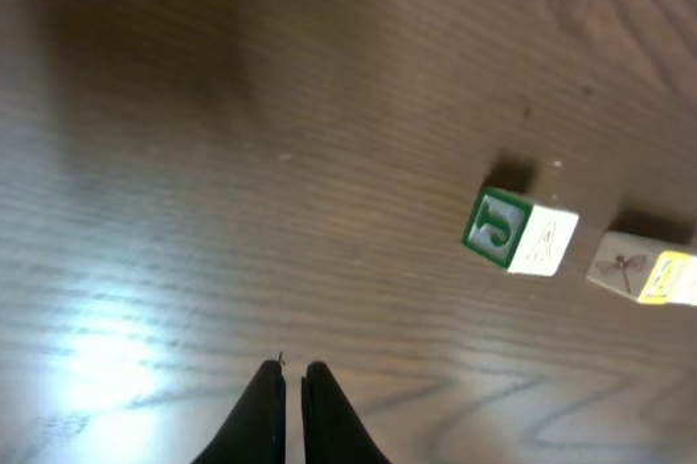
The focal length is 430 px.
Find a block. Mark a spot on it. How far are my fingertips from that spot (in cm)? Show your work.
Where the fingertips would meet: pixel (290, 382), depth ≈ 9.5 cm
Block: pixel (519, 232), depth ≈ 17.6 cm
Ahead = object depth − fingertip depth = 17.6 − 9.5 = 8.1 cm
Right of the fingertips ≈ 9.3 cm
Down from the fingertips ≈ -3.3 cm
Total distance = √(ahead² + right² + down²) = √(8.1² + 9.3² + (-3.3)²) = 12.8 cm
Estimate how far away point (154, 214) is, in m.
0.144
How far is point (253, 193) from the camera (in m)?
0.155
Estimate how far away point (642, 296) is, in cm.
22.6
